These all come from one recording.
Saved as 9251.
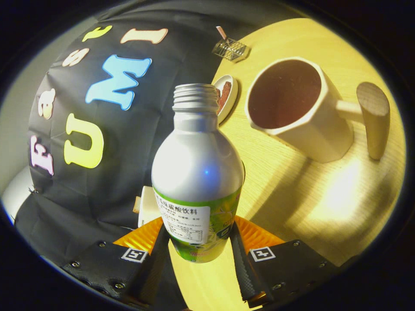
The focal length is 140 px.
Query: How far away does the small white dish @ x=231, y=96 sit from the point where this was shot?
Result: 14.4 inches.
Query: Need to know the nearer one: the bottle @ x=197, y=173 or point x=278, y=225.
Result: The bottle @ x=197, y=173.
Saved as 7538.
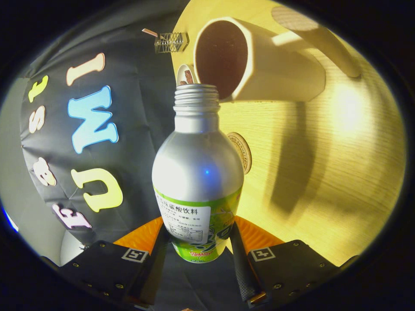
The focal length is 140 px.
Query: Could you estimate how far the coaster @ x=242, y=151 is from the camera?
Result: 11.4 inches.
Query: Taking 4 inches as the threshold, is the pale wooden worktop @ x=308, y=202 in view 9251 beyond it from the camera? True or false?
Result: True.
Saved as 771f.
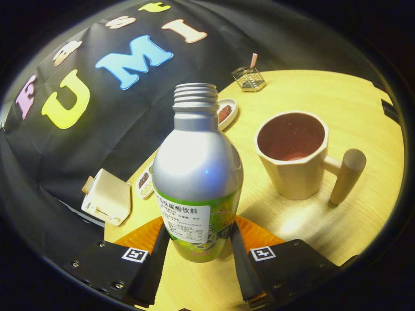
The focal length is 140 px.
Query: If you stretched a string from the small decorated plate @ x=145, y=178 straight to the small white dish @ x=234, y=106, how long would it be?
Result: 16.5 inches.
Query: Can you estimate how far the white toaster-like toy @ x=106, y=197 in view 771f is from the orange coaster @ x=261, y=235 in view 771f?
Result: 16.0 inches.
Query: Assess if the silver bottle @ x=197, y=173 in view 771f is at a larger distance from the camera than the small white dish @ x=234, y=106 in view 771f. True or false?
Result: False.
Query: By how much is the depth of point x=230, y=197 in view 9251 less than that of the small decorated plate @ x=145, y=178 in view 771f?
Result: 14.7 inches.
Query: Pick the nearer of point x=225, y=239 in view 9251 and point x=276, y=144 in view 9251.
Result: Point x=225, y=239 in view 9251.
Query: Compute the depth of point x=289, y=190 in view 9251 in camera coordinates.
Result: 7.1 inches.
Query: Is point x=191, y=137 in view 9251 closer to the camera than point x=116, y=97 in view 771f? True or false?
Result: True.
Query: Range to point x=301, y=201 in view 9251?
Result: 6.0 inches.
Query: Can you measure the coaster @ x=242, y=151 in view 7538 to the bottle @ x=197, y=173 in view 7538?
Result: 9.1 inches.
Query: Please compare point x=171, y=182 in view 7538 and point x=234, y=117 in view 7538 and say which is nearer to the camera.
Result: Point x=171, y=182 in view 7538.
